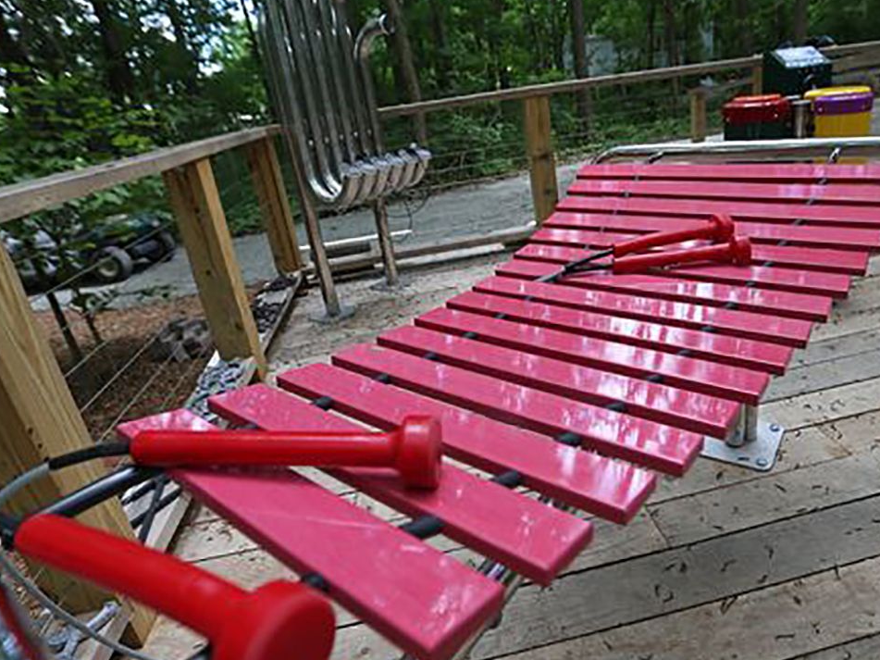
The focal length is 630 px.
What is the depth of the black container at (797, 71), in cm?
316.0
